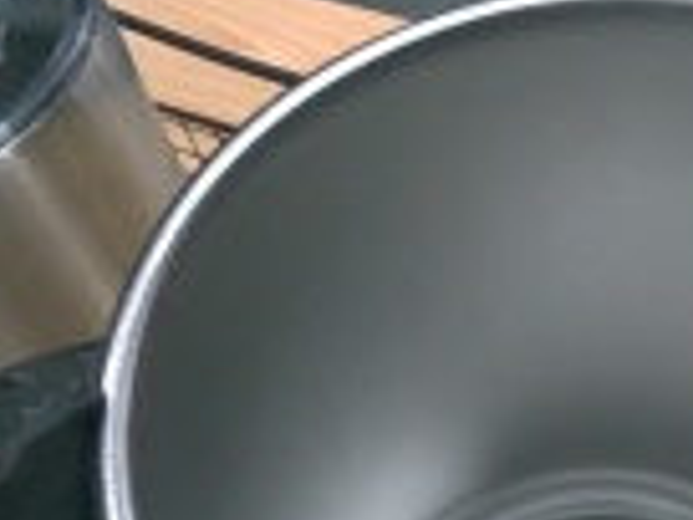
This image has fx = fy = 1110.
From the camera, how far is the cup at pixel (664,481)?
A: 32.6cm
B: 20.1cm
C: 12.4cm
C

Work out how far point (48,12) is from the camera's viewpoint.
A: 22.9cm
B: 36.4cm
A

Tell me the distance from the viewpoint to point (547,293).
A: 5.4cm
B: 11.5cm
B

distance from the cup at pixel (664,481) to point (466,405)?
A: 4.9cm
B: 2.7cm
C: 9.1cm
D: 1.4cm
B

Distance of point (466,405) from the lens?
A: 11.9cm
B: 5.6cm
A

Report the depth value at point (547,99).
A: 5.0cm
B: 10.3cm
B

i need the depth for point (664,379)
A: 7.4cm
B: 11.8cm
B

